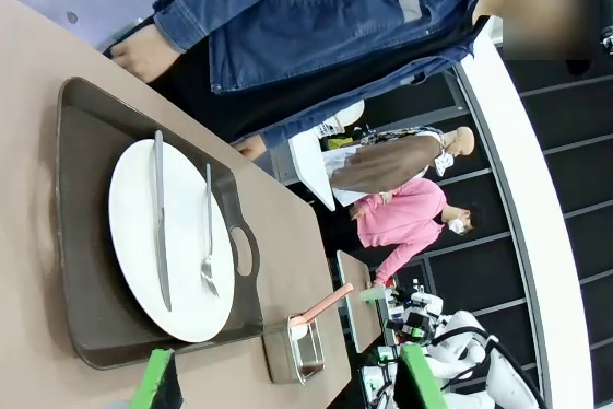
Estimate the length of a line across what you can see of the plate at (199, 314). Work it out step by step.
Physical span ≈ 24.9 cm
Edge pixels: (138, 142), (204, 341)
Apparent span = √((204 − 138)² + (341 − 142)²) = 210 px
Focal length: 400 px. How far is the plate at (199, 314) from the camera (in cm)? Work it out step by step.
Distance from the camera = focal length × physical span / apparent span = 400 × 24.9 / 210 = 47.4 cm
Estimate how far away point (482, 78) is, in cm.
399.1
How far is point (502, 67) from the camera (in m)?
3.899
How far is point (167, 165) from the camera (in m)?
0.495
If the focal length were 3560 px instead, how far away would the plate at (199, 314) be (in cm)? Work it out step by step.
Distance from the camera = focal length × physical span / apparent span = 3560 × 24.9 / 210 = 422.1 cm
